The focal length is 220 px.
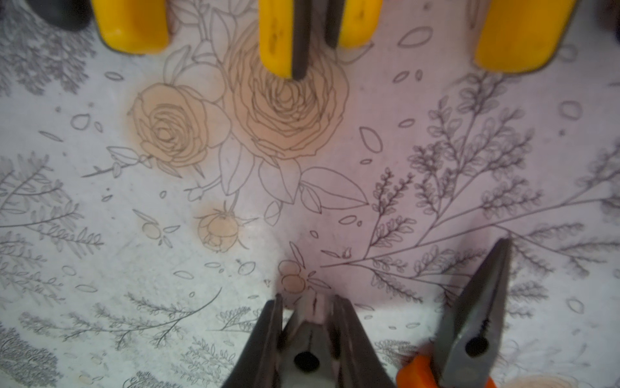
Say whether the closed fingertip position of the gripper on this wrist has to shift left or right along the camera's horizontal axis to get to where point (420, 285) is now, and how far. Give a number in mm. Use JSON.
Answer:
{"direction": "right", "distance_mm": 50}

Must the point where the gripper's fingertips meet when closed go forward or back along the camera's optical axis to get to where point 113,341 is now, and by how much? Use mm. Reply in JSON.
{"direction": "forward", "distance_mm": 23}

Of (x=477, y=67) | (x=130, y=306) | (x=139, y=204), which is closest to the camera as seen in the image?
(x=477, y=67)

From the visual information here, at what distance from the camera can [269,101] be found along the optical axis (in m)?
0.068

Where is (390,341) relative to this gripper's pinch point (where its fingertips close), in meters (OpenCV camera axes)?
(0.043, 0.021, 0.015)

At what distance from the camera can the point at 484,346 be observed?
0.086 metres

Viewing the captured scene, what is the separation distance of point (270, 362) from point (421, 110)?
0.083 m

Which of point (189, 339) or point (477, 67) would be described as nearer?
point (477, 67)

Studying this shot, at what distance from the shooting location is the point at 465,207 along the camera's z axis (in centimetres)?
8.0

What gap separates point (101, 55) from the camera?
0.212 feet

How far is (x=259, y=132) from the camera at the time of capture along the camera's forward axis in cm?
7.2

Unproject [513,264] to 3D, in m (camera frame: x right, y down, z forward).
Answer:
(0.086, 0.029, 0.089)

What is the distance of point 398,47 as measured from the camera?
0.201ft

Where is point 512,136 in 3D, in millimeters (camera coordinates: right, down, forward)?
(67, -16, 70)

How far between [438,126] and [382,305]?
76mm

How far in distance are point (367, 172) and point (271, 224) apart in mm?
41

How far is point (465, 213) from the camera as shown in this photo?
8.1 centimetres

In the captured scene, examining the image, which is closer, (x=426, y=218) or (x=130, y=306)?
(x=426, y=218)

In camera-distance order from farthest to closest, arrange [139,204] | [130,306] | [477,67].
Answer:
1. [130,306]
2. [139,204]
3. [477,67]

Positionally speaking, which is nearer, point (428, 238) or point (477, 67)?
point (477, 67)

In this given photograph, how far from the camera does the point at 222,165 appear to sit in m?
0.077

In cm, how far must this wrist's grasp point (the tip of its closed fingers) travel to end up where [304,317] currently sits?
1.6

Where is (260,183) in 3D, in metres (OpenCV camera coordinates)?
(-0.016, -0.002, 0.079)

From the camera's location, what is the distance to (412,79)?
0.064m

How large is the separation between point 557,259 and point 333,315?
9.3cm

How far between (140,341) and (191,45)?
5.51 inches

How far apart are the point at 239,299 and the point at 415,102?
0.104 metres
